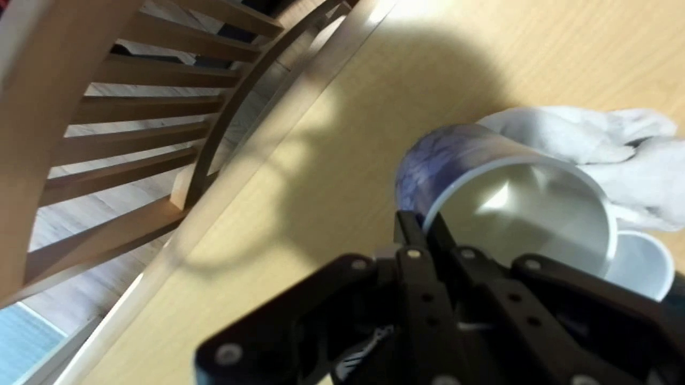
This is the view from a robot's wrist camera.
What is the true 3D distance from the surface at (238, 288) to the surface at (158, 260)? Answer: 8.9 centimeters.
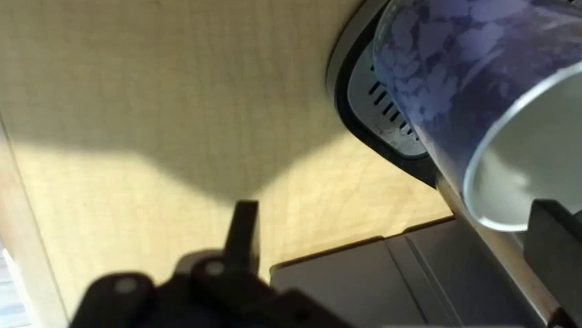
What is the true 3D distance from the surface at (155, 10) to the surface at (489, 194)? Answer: 16.1 centimeters.
